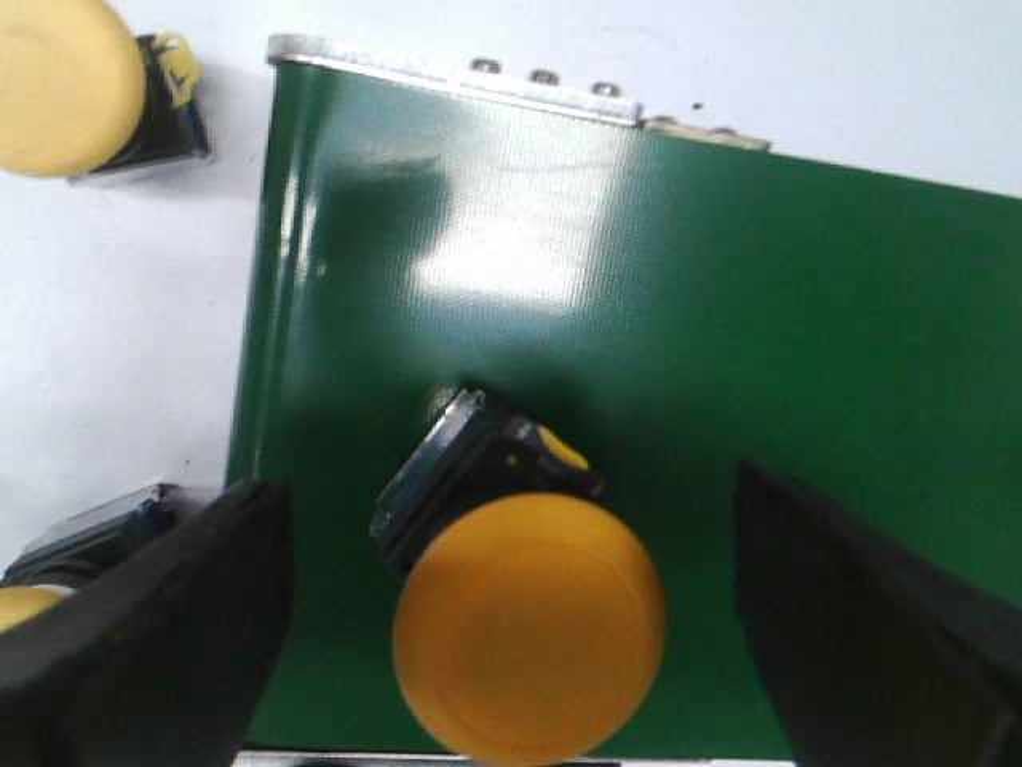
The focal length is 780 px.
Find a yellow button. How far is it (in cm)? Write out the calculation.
Pixel: (530, 622)
Edges: (395, 630), (665, 630)
Size in the image = 665 - 395 = 270 px
Real size ~ 4.1 cm
Distance = focal length * real size / size in the image = 780 * 4.1 / 270 = 11.8 cm
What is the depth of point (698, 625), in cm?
19.5
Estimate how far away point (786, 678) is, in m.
0.101
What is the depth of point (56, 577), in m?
0.187
